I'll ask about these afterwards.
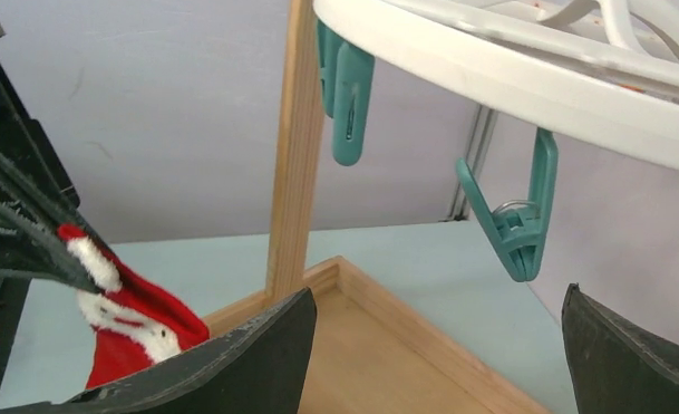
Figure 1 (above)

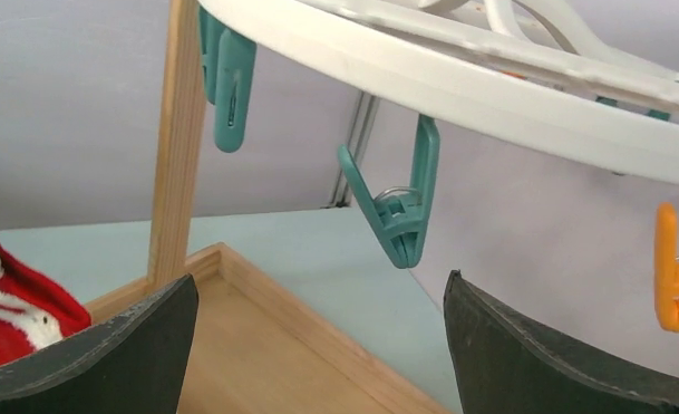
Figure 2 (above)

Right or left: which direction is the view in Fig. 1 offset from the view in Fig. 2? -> left
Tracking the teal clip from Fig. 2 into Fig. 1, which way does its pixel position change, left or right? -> right
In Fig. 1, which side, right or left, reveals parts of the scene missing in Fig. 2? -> left
